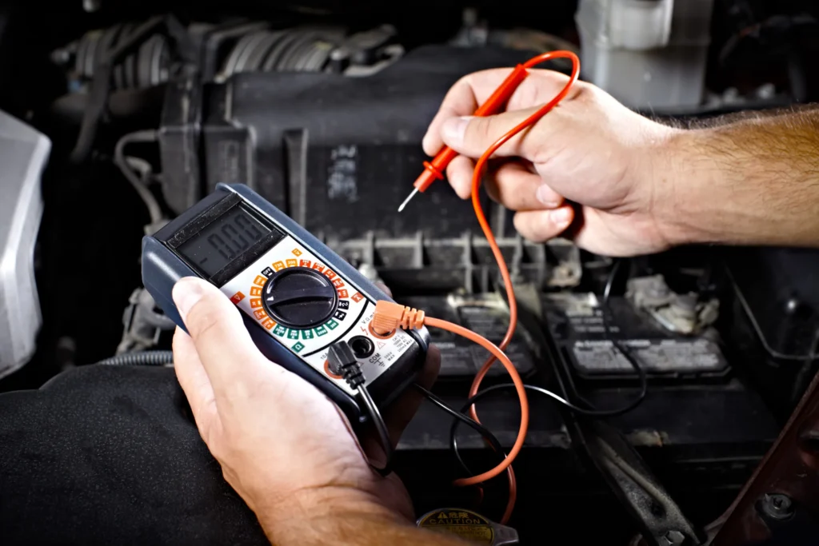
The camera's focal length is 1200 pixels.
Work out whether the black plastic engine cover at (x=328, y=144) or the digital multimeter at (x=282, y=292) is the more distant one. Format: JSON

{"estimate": "black plastic engine cover"}

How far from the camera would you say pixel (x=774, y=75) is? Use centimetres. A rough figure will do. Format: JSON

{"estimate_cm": 119}

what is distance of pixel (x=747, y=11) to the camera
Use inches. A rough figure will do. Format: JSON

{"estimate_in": 44}

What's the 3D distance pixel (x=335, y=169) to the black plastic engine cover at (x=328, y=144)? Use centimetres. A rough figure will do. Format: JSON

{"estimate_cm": 2}

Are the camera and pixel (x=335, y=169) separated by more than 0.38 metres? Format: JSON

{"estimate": true}

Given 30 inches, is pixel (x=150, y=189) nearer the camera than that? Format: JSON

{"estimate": false}

